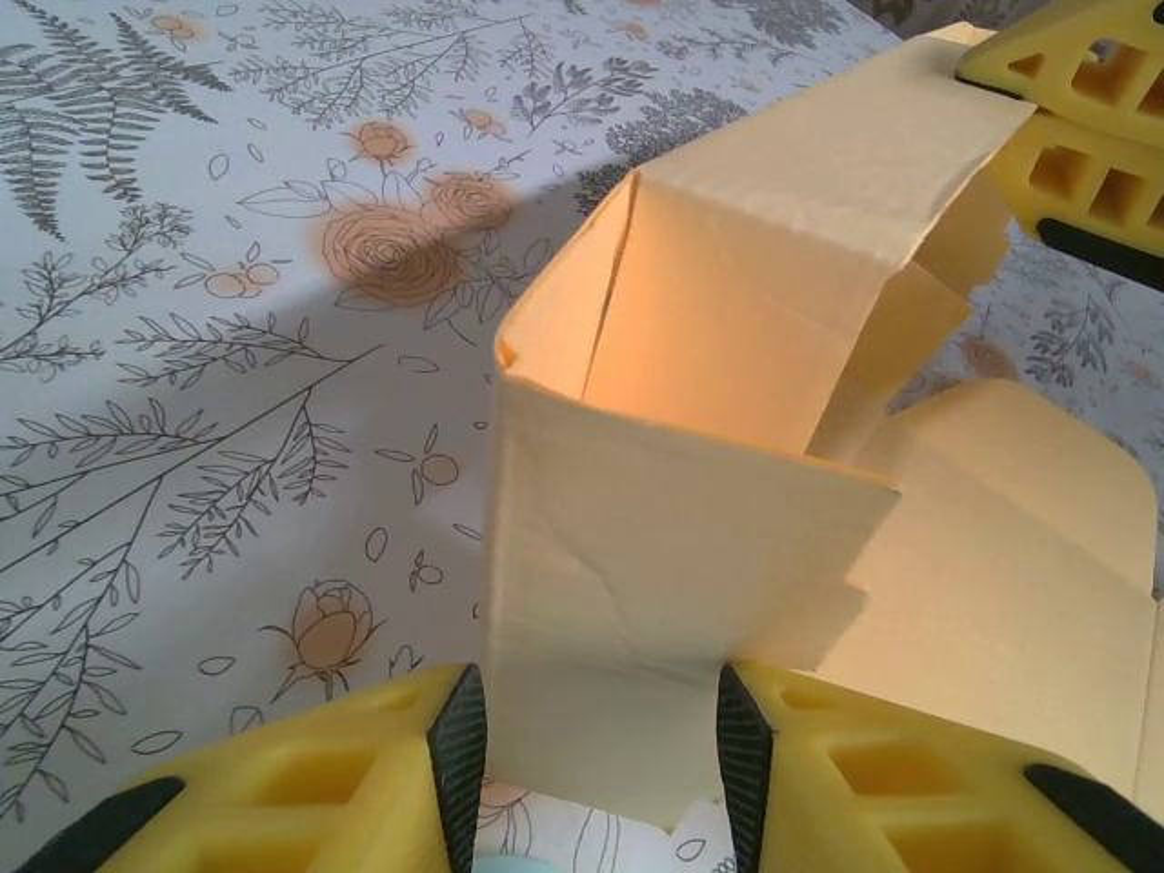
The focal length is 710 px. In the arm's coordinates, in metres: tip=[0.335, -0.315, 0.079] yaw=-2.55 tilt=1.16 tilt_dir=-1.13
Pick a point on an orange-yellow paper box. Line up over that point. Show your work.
Orange-yellow paper box: pixel (713, 499)
Going straight down, the gripper lands at: (531, 768)
Gap right in the image ≈ 0.000 m
Gap up in the image ≈ 0.009 m
Image right, in the arm's axes = (cos(yaw), sin(yaw)) = (cos(-2.55), sin(-2.55)) = (-0.830, -0.558)
Image up, in the arm's axes = (-sin(yaw), cos(yaw)) = (0.558, -0.830)
Move = gap right × image right + gap up × image up = 0.000 × (-0.830, -0.558) + 0.009 × (0.558, -0.830) = (0.005, -0.007) m
New position = tip + move = (0.335, -0.315) + (0.005, -0.007) = (0.340, -0.322) m
Length of the move = √(0.005² + (-0.007)²) = 0.009 m
Lined up before the move (within 0.02 m)? 0.009 < 0.02, so yes
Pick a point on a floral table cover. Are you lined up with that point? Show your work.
Floral table cover: pixel (280, 210)
Going straight down, the gripper lands at: (531, 768)
Gap right in the image ≈ -0.080 m
Gap up in the image ≈ 0.153 m
Image right, in the arm's axes = (cos(yaw), sin(yaw)) = (cos(-2.55), sin(-2.55)) = (-0.830, -0.558)
Image up, in the arm's axes = (-sin(yaw), cos(yaw)) = (0.558, -0.830)
Move = gap right × image right + gap up × image up = -0.080 × (-0.830, -0.558) + 0.153 × (0.558, -0.830) = (0.152, -0.082) m
New position = tip + move = (0.335, -0.315) + (0.152, -0.082) = (0.487, -0.397) m
Length of the move = √(0.152² + (-0.082)²) = 0.173 m
Lined up (within 0.02 m)? 0.173 ≥ 0.02, so no
